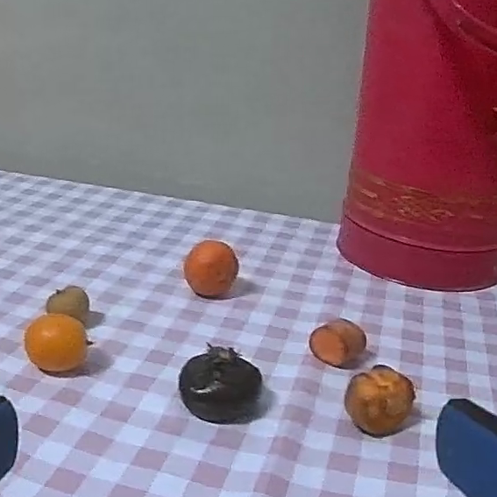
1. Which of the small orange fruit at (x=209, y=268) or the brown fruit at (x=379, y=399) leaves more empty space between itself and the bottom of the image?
the small orange fruit
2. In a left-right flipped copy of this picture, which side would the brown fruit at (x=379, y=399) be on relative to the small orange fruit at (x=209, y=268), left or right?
left
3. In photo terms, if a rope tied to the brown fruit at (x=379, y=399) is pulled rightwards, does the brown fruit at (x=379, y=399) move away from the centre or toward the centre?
away from the centre
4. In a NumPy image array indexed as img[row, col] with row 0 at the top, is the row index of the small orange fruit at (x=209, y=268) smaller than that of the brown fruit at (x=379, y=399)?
yes
